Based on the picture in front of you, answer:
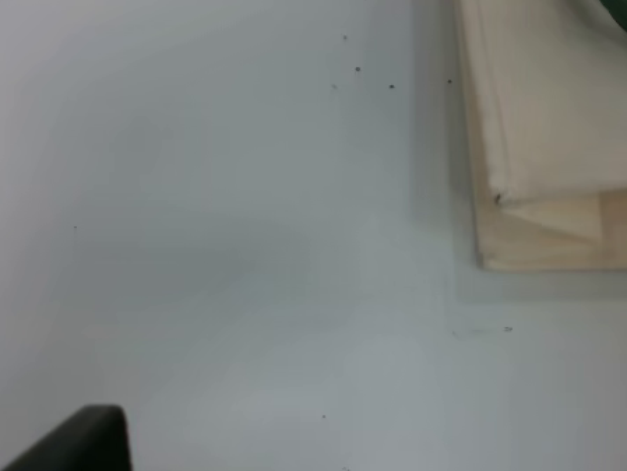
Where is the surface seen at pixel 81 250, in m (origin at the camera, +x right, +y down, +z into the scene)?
(-0.117, 0.008, 0.441)

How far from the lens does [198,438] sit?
0.383 meters

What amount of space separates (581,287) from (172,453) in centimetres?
20.7

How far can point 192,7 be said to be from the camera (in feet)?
1.754

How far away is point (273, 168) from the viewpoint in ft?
1.511

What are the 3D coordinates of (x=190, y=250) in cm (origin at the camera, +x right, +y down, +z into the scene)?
(-6.2, 0.8, 43.6)

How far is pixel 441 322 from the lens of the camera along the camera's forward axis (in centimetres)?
40.2

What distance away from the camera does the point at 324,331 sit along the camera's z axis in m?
0.405

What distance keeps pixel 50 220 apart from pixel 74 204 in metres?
0.014

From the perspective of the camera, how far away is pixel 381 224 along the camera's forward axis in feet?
1.429

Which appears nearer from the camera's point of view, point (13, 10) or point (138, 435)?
point (138, 435)

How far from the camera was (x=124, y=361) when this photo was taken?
0.406 m

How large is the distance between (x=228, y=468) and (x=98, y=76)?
252mm

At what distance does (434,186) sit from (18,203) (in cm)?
21.9

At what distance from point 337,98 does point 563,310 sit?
0.581ft

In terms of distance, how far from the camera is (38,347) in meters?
0.412

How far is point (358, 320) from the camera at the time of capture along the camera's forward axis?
40.6 cm

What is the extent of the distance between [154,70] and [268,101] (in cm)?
7.3

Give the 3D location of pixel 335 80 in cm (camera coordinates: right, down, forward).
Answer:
(1.3, -9.0, 49.3)
